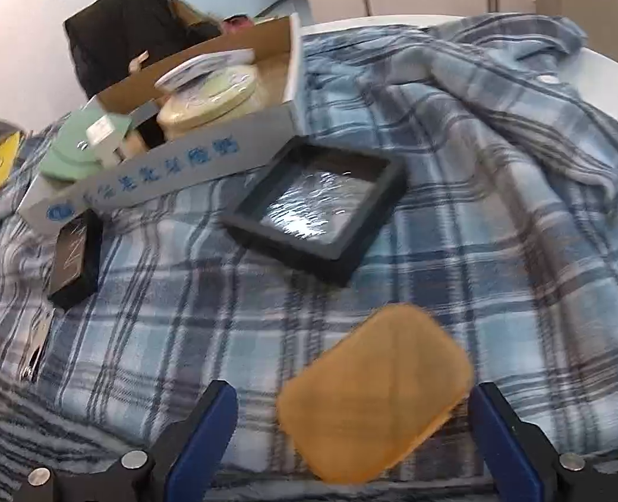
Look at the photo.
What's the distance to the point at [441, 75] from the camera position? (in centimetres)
Estimated at 20.0 centimetres.
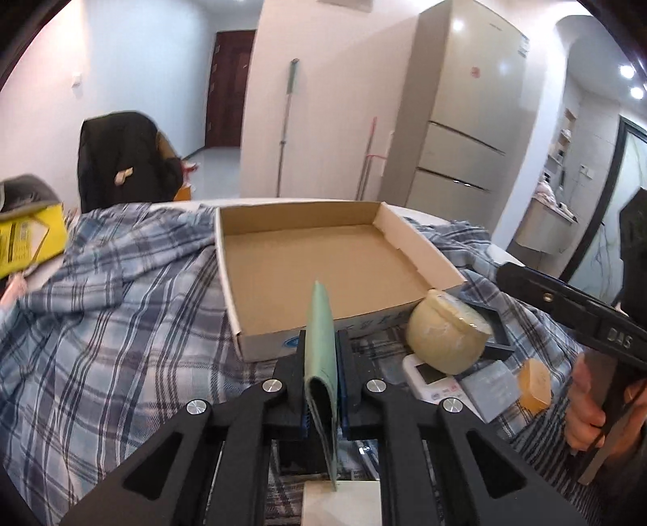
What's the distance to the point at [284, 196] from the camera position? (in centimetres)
Estimated at 157.0 centimetres.
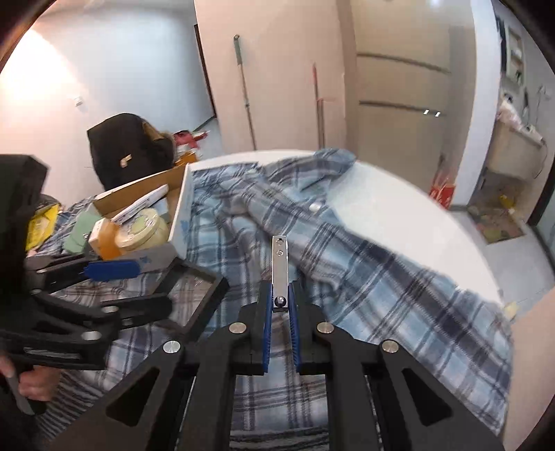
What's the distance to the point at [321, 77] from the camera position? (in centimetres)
Estimated at 111.4 centimetres.
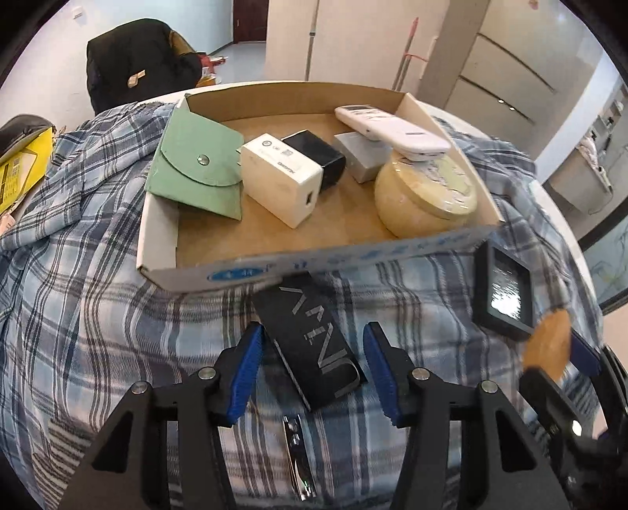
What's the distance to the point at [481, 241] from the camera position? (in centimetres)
Estimated at 16.3 centimetres.
